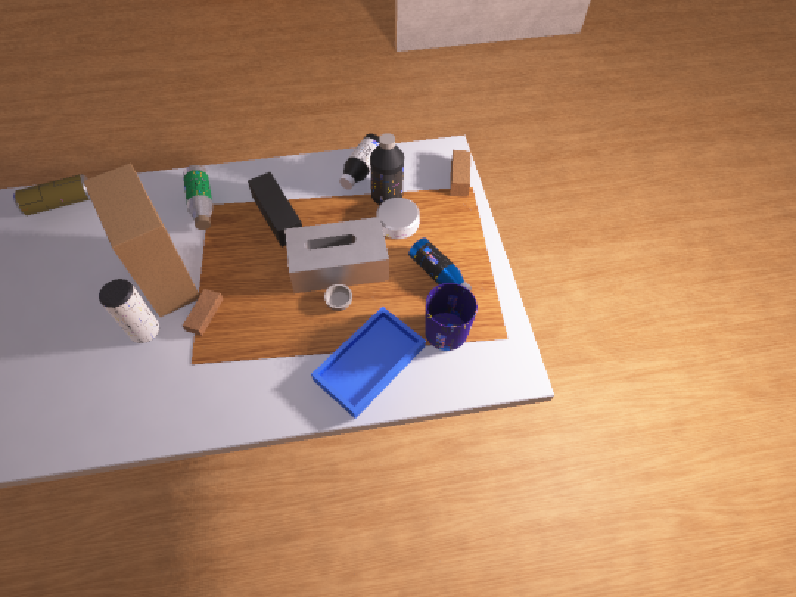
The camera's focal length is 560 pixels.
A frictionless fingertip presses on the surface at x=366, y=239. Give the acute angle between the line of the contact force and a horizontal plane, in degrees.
90°
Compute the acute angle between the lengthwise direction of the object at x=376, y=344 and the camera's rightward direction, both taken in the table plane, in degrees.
48°
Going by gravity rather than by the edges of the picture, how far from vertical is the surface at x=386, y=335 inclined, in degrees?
90°
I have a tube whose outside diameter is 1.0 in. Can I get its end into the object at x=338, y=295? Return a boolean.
true
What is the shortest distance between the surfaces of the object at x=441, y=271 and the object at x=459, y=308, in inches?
0.9 in
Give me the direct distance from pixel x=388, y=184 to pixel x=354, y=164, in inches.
4.0 in
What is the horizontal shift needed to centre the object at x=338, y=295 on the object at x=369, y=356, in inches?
5.3 in
